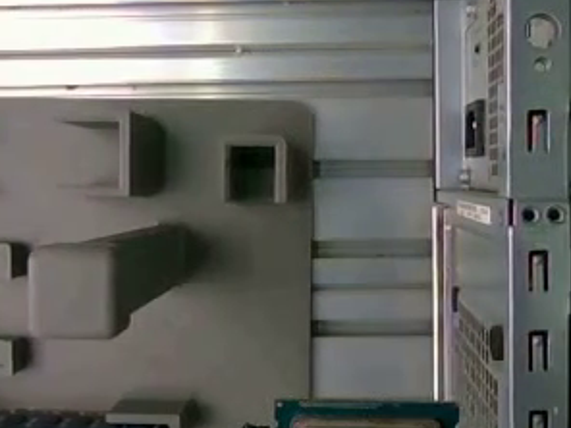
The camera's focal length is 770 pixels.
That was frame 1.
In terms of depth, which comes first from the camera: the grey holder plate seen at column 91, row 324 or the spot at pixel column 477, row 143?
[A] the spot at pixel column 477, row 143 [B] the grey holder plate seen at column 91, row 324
[B]

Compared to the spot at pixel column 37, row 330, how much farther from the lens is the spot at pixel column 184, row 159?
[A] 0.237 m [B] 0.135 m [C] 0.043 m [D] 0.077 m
[B]

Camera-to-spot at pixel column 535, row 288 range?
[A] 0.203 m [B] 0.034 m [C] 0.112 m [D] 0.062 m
[A]

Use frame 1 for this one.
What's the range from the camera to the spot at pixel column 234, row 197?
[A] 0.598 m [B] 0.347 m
[B]

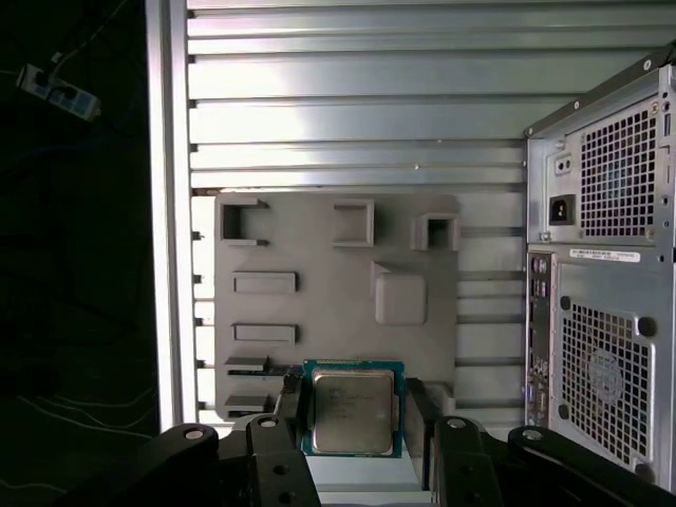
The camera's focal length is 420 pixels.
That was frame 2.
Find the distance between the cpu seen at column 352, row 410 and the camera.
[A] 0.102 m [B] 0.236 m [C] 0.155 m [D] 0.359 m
[C]

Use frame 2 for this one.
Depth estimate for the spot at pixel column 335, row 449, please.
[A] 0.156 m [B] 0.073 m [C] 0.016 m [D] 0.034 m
[A]

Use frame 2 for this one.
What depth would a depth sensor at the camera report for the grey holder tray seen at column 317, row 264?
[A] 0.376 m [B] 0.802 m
[A]

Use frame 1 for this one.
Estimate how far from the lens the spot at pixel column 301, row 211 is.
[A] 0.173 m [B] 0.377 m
[B]

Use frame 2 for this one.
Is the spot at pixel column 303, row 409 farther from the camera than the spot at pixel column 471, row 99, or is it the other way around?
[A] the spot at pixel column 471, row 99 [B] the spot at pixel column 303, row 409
[A]

